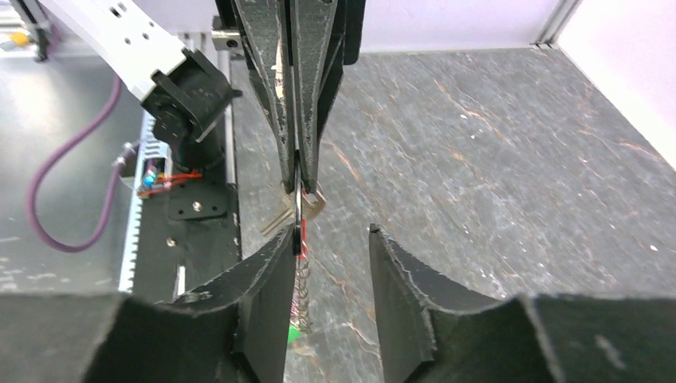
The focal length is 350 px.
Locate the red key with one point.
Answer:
(303,234)

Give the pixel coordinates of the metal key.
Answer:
(313, 203)

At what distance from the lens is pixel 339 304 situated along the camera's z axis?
0.387m

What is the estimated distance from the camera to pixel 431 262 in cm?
42.8

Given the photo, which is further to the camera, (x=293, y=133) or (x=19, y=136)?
(x=19, y=136)

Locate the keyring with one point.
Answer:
[301,288]

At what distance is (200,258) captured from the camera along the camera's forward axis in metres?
0.398

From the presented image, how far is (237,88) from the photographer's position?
0.575 metres

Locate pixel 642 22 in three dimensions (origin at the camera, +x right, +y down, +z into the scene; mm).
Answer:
(554, -308, 622)

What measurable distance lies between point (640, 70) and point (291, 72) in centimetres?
78.0

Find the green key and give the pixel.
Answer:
(292,336)

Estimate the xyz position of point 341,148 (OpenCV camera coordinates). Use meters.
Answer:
(0.008, -0.067, 0.521)

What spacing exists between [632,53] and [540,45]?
175mm

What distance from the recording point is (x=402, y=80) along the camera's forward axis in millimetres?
630

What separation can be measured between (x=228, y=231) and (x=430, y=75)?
0.468 metres

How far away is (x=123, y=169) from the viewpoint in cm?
45.4

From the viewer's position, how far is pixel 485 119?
59.2 centimetres

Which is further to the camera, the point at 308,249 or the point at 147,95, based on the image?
the point at 308,249

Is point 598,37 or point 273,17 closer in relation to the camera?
point 273,17

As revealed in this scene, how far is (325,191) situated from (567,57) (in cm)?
64.5

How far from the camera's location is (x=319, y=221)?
1.460ft
